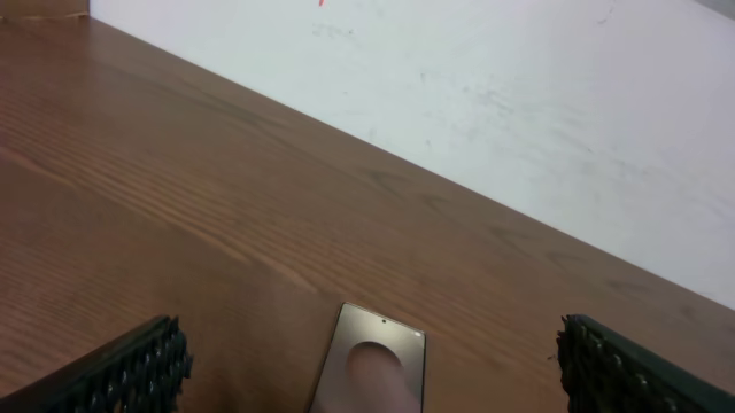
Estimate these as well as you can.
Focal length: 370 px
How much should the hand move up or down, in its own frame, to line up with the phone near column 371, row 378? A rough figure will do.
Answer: Go 6 inches down.
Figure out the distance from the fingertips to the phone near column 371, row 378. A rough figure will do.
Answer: 8 inches away.
